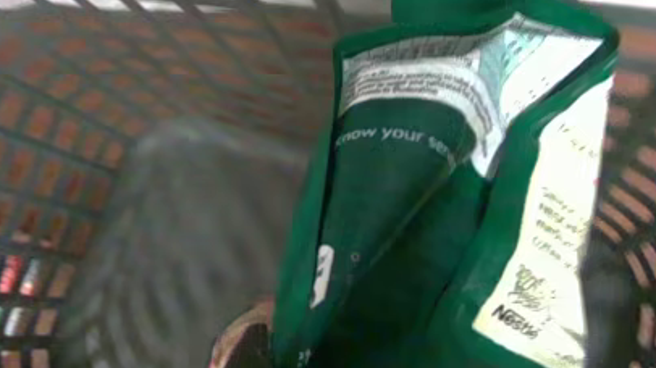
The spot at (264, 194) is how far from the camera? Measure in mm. About 366 millimetres.
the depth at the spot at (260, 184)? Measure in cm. Around 36.7 centimetres.
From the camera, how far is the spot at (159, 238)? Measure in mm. About 381 millimetres from the camera.
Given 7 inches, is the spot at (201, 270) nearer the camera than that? Nope.
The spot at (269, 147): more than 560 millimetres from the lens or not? Nope.
